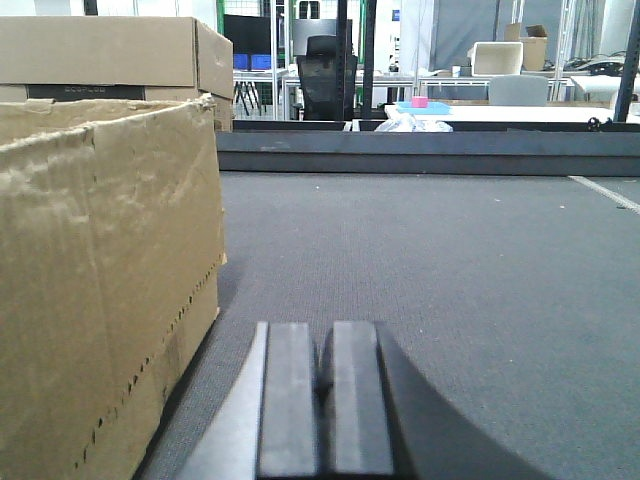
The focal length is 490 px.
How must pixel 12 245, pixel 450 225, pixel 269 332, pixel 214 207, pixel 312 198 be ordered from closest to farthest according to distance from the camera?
1. pixel 269 332
2. pixel 12 245
3. pixel 214 207
4. pixel 450 225
5. pixel 312 198

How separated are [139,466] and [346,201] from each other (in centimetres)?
59.3

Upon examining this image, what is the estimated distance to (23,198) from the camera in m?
0.17

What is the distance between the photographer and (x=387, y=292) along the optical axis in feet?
1.66

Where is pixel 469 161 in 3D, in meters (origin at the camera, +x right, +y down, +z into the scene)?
(0.315, -0.134, 1.048)

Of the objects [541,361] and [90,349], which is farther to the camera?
[541,361]

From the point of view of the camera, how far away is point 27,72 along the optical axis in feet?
3.30

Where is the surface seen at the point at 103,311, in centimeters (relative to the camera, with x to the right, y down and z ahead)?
(-10.0, 4.0, 22.8)

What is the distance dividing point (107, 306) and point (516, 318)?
0.36 m

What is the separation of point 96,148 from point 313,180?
780 millimetres

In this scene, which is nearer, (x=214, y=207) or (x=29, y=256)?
(x=29, y=256)

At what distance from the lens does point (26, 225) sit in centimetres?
17.2

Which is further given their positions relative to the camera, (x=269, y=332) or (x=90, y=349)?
(x=90, y=349)

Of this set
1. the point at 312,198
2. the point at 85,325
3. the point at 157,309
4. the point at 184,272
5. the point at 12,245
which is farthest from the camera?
the point at 312,198

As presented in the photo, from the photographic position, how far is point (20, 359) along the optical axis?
0.17 metres

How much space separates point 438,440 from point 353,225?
0.64 meters

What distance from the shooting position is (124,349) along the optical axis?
251mm

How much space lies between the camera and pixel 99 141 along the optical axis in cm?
22.2

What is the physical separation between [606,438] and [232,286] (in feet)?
1.17

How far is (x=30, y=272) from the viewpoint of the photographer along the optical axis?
17.4cm

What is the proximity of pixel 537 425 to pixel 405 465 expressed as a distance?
0.995 ft

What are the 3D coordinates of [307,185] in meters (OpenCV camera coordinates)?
(-0.025, -0.075, 0.947)

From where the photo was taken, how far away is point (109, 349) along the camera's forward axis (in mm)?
235
